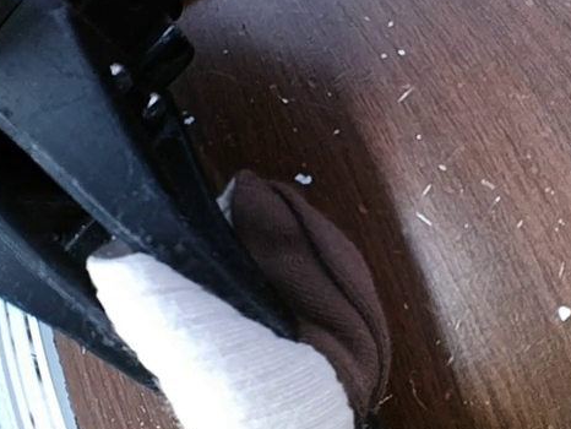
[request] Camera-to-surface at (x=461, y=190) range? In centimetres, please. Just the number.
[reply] 8.8
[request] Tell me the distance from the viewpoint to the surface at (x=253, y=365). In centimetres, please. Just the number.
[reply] 6.4
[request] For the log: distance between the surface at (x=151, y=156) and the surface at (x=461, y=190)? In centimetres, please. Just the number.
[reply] 6.6
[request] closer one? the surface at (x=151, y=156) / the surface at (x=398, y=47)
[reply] surface at (x=151, y=156)
